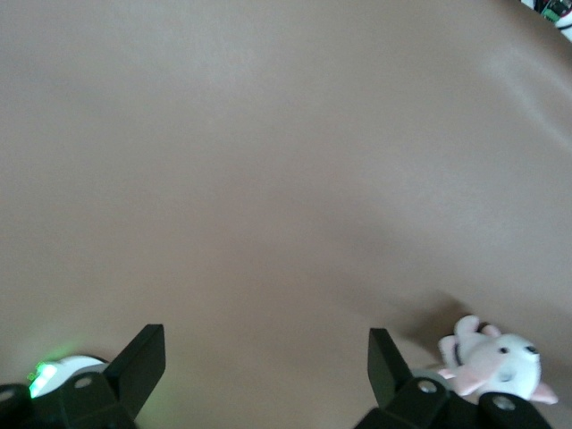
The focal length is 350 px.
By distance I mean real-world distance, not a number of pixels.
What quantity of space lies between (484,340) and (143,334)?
645mm

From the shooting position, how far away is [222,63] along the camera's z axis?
1.744ft

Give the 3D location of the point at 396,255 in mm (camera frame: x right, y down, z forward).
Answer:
(189, 65, 609)

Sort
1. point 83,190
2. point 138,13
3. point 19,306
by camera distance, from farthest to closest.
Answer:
point 19,306 → point 83,190 → point 138,13

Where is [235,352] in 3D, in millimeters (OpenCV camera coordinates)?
(-102, 256, 660)

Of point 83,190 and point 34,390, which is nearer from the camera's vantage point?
point 83,190

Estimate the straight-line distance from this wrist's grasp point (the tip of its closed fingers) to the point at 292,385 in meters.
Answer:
0.578

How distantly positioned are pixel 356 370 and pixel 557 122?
0.550m

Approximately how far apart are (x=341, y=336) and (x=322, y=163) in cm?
32.6

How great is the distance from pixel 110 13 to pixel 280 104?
285 millimetres

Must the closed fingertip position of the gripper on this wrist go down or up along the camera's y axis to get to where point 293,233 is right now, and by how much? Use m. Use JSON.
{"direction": "up", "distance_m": 0.036}

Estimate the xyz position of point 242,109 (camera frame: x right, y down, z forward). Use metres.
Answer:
(-0.073, -0.173, 0.549)

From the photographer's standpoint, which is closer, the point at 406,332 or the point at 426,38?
the point at 426,38

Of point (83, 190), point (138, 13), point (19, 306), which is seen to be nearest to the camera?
point (138, 13)

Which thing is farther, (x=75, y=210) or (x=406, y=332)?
(x=406, y=332)

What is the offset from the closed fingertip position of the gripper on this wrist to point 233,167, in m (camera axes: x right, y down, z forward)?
(-0.080, -0.146, 0.407)

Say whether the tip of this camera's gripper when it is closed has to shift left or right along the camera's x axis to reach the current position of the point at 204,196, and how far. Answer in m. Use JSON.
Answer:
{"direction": "left", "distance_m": 0.132}

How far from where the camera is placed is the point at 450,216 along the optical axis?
591 millimetres

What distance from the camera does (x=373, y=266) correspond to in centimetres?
61.4

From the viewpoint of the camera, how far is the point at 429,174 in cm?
57.3

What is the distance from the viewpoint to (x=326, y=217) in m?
0.592

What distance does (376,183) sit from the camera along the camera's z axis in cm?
57.7

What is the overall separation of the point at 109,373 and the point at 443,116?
0.573m

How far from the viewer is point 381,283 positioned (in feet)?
2.043

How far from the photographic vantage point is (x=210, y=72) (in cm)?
53.5

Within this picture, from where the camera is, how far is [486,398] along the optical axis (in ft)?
0.324

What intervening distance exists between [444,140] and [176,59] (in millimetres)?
443
